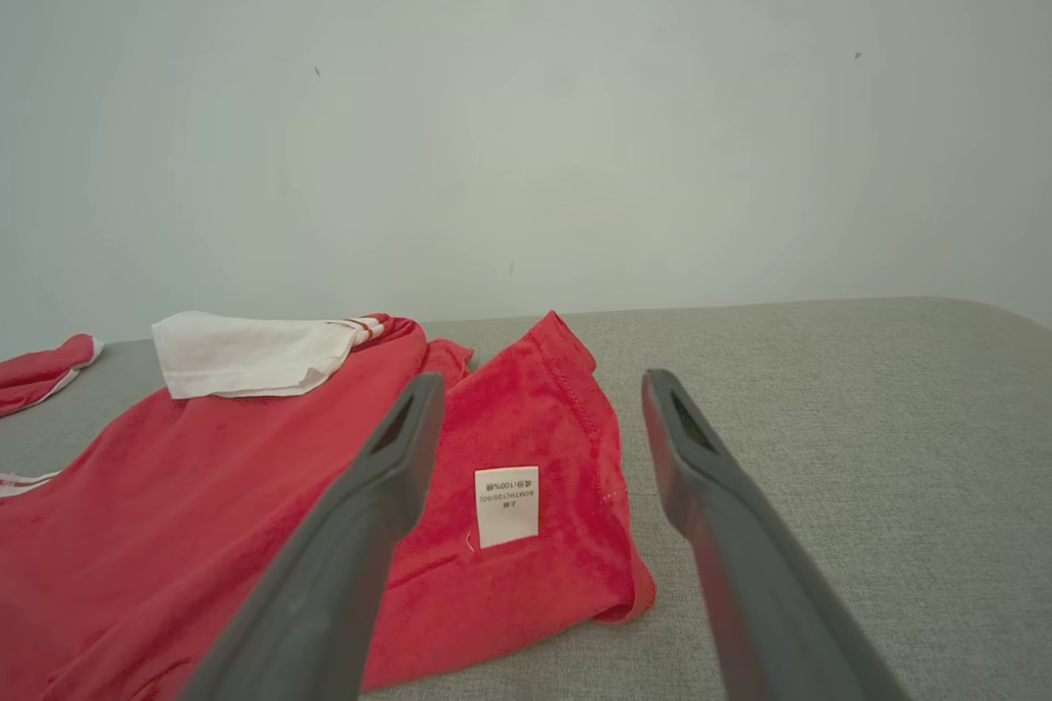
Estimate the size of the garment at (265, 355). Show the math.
Actual size ~ 12.5 cm
Edges: (158, 355), (347, 355)
Size in the image = 347 - 158 = 189 px
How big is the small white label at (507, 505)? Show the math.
Actual size ~ 3.3 cm
Edges: (505, 467), (510, 540)
Size in the image = sqrt((510 - 505)**2 + (540 - 467)**2) = 73 px
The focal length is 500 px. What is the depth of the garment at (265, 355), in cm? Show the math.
Depth = focal length * actual size / size in the image = 500 * 12.5 / 189 = 33.1 cm
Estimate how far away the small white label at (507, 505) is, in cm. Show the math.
Depth = focal length * actual size / size in the image = 500 * 3.3 / 73 = 22.6 cm
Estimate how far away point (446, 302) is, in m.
0.659
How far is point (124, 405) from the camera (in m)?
0.393
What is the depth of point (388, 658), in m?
0.193
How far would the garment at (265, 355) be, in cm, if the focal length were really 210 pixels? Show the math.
Depth = focal length * actual size / size in the image = 210 * 12.5 / 189 = 13.9 cm
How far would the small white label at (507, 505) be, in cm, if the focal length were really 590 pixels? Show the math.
Depth = focal length * actual size / size in the image = 590 * 3.3 / 73 = 26.7 cm
